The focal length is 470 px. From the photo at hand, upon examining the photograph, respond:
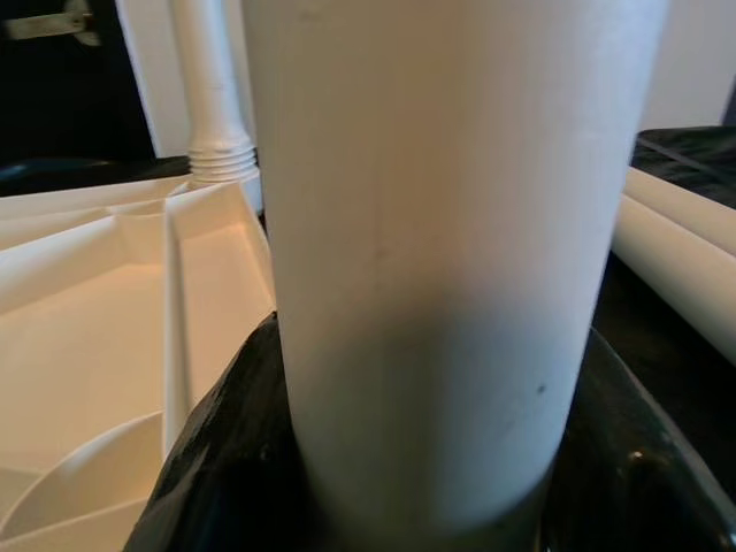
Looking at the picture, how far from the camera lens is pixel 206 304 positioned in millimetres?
272

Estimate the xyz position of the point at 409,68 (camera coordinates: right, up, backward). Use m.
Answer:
(0.004, 0.020, -0.045)

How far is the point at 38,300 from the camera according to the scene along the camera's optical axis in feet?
0.871

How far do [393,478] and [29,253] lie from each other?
0.300 metres

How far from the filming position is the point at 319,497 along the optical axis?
0.201 ft

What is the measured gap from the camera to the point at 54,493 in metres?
0.144

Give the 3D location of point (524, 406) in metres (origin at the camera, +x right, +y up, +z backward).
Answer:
(0.018, -0.016, -0.053)

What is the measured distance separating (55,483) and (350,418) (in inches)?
5.52

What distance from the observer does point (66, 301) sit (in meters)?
0.265

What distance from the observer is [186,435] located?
0.196ft

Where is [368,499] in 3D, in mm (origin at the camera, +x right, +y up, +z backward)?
(0, -28, -58)

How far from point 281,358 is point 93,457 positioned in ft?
0.410

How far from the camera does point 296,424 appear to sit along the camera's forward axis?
0.197 feet

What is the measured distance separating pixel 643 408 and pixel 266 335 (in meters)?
0.052

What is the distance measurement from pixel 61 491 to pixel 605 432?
0.527 ft

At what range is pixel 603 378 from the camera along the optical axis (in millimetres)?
61

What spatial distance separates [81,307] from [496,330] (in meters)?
0.274

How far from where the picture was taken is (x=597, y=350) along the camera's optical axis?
0.065m
